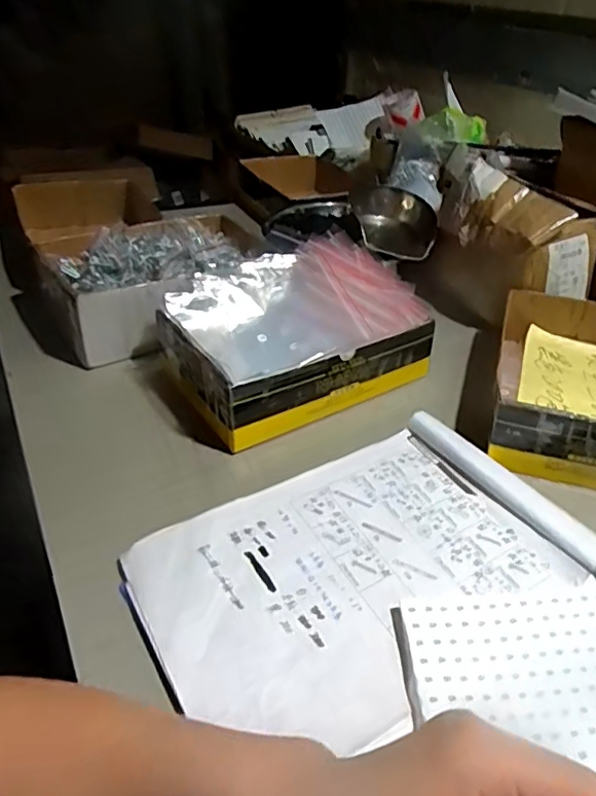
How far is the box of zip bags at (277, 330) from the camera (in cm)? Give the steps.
Opposite edges: (175, 388), (414, 291)
Physical size ~ 28.6 cm
Size in pixels = sqrt((414 - 175)**2 + (388 - 291)**2) = 258 px
Focal length ~ 600 px
Depth = focal length * physical size / size in pixels = 600 * 28.6 / 258 = 66.5 cm
